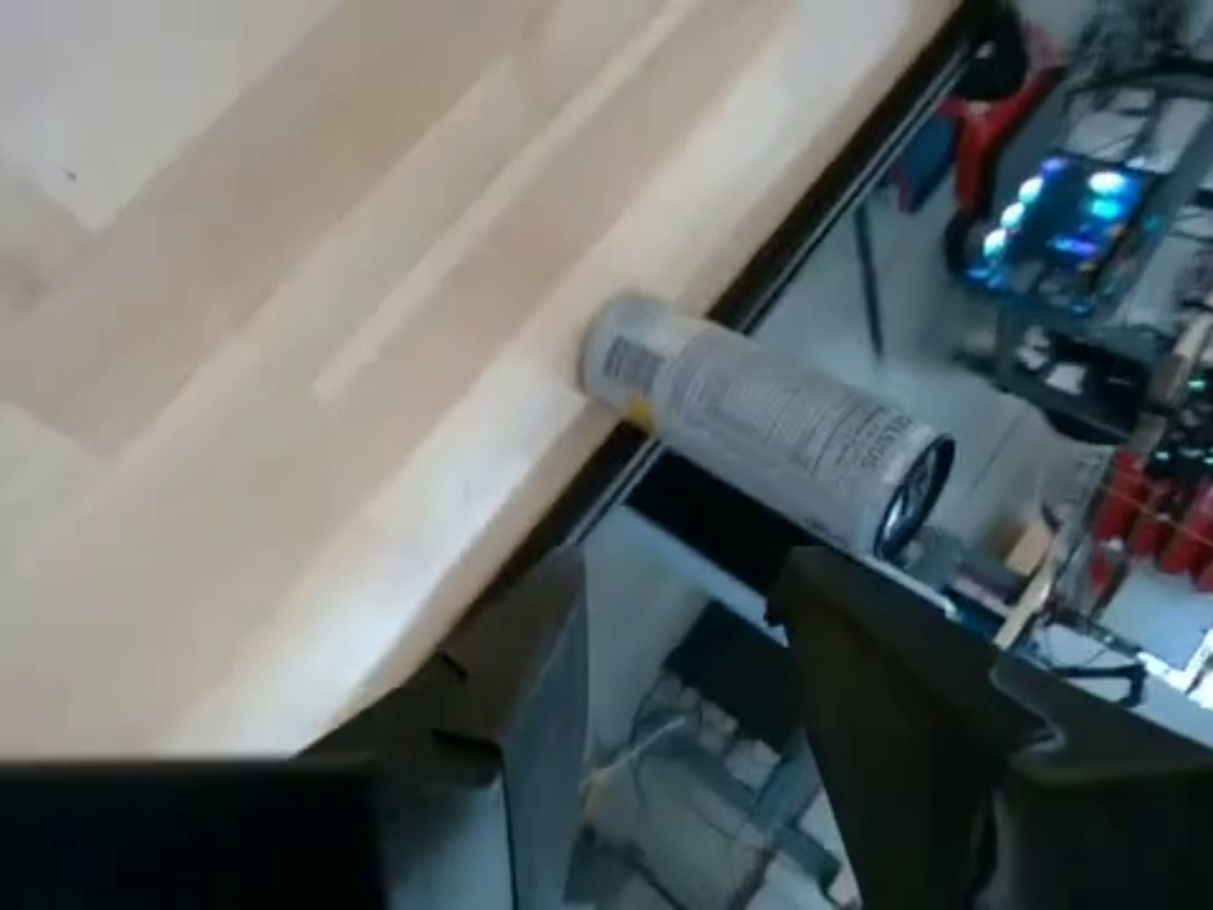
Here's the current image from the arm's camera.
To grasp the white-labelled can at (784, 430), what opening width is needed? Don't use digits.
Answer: Five centimetres
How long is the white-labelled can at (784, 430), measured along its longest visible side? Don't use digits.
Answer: Sixteen centimetres
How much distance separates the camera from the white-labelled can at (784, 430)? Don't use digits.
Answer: Thirty-one centimetres
